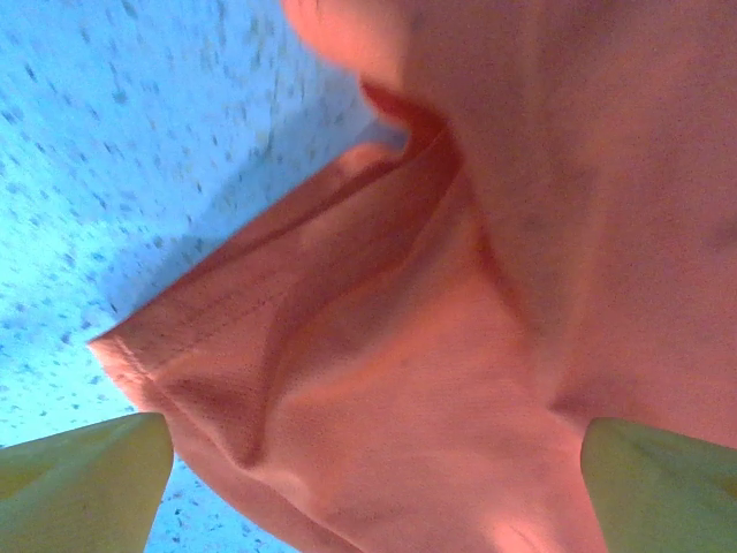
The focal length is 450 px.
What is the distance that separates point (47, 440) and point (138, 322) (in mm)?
53

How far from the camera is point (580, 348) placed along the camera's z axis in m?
0.15

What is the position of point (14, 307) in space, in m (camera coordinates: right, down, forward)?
(-0.121, 0.011, 0.151)

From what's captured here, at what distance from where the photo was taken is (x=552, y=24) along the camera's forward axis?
0.423ft

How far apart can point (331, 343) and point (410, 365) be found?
3.2 cm

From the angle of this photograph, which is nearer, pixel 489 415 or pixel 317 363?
pixel 317 363

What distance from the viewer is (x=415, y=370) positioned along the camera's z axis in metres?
0.15

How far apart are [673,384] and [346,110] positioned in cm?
14.0

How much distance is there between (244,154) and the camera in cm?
14.0

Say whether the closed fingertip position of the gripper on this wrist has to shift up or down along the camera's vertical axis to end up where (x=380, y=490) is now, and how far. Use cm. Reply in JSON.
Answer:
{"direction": "down", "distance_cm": 4.1}

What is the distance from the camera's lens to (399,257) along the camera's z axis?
0.14 m

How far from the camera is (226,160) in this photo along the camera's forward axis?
14.0 cm

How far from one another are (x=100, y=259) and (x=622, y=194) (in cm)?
16.9

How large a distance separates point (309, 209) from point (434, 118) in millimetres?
47

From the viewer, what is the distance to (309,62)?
0.14 meters

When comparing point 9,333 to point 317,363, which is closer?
point 317,363

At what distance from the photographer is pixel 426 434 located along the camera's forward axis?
154mm

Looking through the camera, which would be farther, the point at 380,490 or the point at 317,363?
the point at 380,490

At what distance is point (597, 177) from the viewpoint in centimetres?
13.8

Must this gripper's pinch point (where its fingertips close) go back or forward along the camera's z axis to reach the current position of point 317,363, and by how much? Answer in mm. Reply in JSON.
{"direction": "forward", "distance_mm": 38}

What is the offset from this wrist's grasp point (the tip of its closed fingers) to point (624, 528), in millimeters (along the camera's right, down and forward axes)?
(44, 10, -15)

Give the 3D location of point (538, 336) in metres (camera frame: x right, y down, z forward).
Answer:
(0.054, 0.019, 0.142)

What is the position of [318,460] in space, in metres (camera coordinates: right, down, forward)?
(-0.016, 0.061, 0.147)

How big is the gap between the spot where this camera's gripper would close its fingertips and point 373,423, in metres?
0.06

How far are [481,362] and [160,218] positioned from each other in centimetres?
11.5
